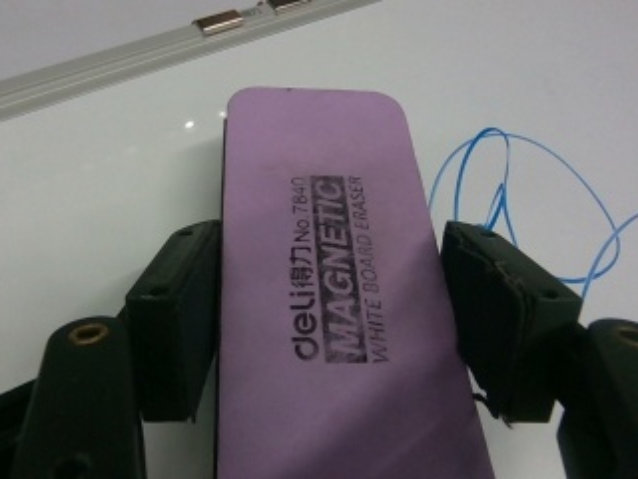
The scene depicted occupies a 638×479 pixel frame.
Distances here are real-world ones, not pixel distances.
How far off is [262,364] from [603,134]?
170 millimetres

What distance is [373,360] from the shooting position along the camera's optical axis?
0.267ft

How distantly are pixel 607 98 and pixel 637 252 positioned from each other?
0.08 m

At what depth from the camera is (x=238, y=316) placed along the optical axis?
3.21 inches

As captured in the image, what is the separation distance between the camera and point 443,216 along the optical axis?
145mm

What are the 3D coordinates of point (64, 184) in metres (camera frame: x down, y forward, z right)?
(-0.017, 0.130, -0.080)

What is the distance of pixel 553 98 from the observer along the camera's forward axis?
7.22 inches

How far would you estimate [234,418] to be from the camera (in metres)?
0.07

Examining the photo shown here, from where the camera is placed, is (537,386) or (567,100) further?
(567,100)

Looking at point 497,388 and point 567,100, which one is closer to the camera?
point 497,388

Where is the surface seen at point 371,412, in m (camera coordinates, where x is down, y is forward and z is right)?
(0.030, 0.077, 0.009)

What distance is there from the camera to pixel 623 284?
0.14m

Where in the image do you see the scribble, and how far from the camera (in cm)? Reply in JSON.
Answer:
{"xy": [503, 202], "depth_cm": 15.2}

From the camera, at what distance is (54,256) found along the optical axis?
0.12m

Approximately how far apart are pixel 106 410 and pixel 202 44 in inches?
6.12

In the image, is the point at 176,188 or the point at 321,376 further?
the point at 176,188

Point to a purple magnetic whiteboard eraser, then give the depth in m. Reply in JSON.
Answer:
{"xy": [327, 270], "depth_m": 0.089}

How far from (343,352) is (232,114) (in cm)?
6.3

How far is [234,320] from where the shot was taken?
0.08m
